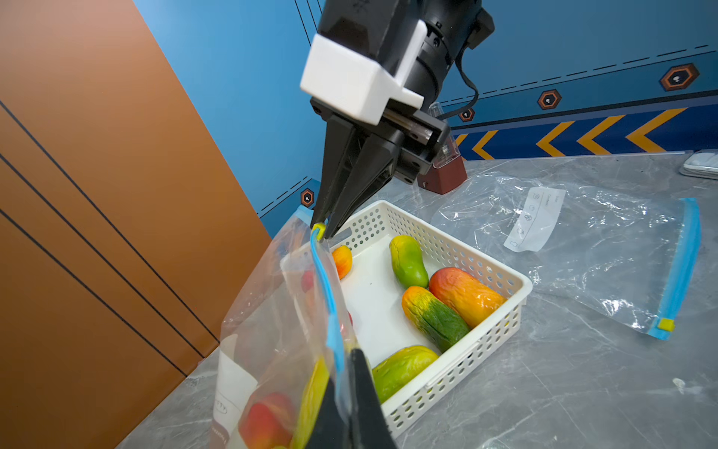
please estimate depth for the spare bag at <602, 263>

around 14.0 in

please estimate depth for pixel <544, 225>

around 16.9 in

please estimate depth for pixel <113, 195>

around 15.3 in

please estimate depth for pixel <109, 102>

around 14.8 in

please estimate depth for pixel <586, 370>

around 10.7 in

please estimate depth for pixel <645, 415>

around 9.2 in

